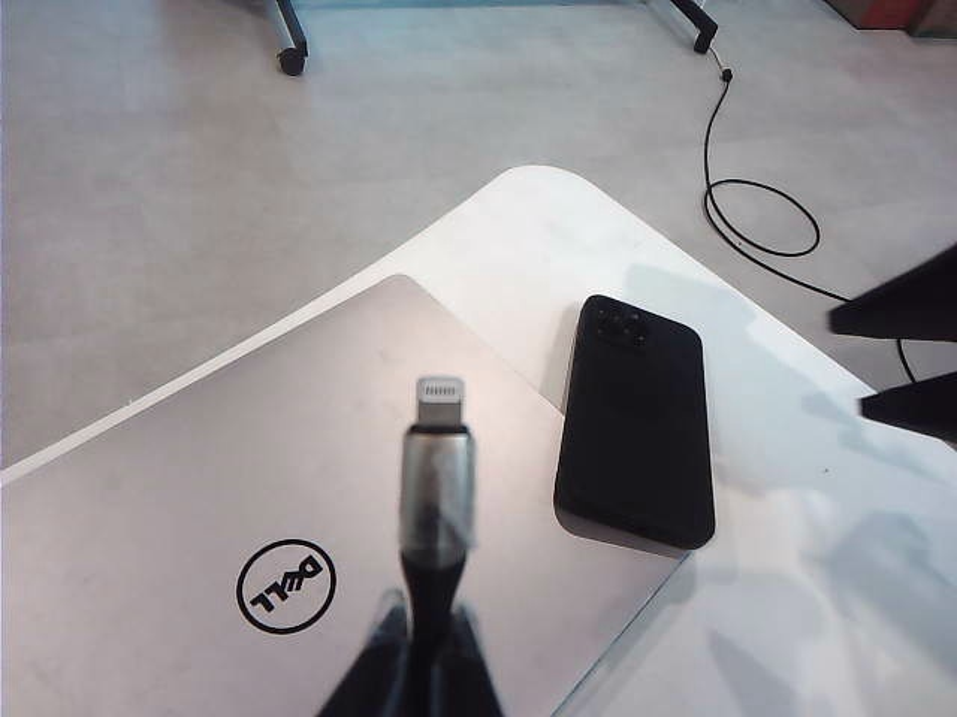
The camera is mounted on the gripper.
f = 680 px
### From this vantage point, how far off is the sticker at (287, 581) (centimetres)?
28.9 centimetres

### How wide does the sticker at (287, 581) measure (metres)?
0.040 metres

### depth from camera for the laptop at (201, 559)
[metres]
0.289 metres

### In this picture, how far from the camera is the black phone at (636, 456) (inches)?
13.8 inches

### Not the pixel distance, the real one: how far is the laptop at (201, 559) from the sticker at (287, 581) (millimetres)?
38 millimetres

